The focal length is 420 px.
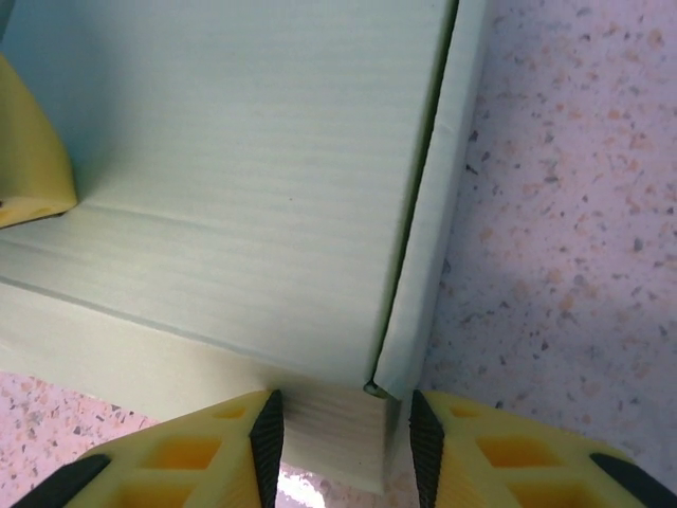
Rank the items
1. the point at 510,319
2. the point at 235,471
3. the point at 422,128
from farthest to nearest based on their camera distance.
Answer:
1. the point at 510,319
2. the point at 422,128
3. the point at 235,471

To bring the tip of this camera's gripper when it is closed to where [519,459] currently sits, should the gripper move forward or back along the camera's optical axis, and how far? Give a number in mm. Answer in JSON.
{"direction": "back", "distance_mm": 23}

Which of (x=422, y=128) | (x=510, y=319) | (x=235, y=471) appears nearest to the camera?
(x=235, y=471)

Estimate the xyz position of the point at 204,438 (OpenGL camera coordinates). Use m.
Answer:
(-0.023, -0.031, -0.070)

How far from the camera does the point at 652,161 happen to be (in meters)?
0.104

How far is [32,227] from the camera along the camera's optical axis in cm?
10.8

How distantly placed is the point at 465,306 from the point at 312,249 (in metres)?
0.048

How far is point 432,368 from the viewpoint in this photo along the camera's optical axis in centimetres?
11.0

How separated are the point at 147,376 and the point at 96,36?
0.098 metres

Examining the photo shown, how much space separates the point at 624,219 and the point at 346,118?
0.074 meters

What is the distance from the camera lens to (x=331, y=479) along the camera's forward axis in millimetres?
107

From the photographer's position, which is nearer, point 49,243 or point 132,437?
point 132,437

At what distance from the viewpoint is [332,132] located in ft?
0.299

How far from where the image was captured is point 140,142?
10.5cm

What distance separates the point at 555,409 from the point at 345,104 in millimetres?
88

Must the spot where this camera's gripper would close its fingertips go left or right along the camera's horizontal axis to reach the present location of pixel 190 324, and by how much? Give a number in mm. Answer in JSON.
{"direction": "left", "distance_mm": 34}

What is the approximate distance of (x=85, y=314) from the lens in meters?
0.101

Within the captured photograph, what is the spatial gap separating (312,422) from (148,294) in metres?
0.048

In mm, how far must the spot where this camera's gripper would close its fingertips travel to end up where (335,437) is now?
7

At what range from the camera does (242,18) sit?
0.103m

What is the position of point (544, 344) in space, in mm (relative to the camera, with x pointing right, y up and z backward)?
(51, -22, -103)

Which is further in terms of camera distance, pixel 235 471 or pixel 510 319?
pixel 510 319

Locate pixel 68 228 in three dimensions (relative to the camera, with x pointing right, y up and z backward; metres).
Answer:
(-0.069, 0.008, -0.105)

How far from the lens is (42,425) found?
0.146m

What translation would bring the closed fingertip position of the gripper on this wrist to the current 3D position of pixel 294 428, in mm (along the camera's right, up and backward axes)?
(-12, -6, -6)

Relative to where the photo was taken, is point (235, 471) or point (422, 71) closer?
point (235, 471)

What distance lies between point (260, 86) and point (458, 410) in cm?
8.4
